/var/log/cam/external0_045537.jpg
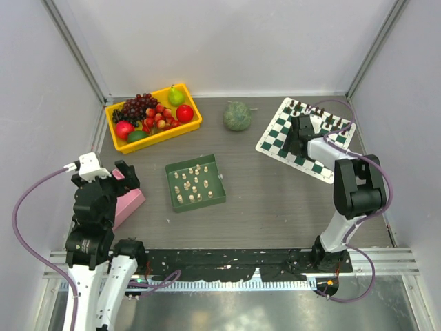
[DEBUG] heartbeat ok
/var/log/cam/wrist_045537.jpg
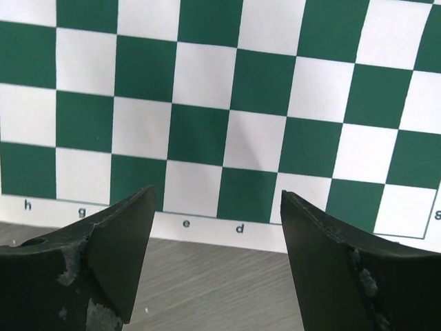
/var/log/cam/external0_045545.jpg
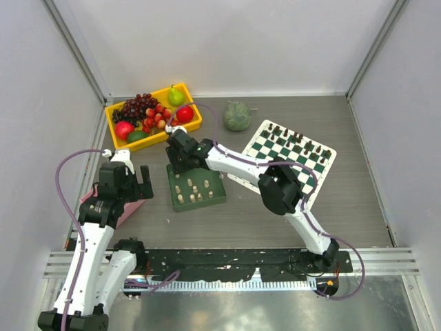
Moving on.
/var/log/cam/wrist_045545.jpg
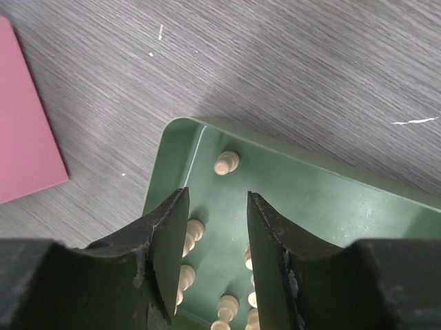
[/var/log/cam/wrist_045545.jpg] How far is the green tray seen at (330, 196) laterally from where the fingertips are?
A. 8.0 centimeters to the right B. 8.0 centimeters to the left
A. 8.0 centimeters to the right
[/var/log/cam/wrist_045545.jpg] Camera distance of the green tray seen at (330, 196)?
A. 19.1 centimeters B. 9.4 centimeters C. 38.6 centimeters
A. 19.1 centimeters
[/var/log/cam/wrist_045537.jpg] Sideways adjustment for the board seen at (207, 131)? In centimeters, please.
0.7 centimeters to the left
